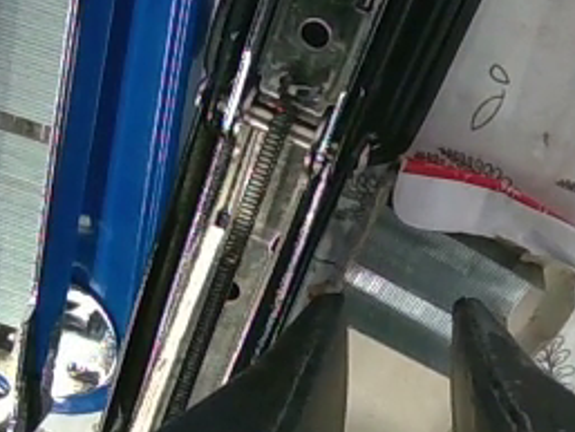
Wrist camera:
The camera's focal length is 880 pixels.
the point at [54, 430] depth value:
199 mm
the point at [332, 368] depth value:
114 mm
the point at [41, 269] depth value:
143 mm
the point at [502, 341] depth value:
113 mm
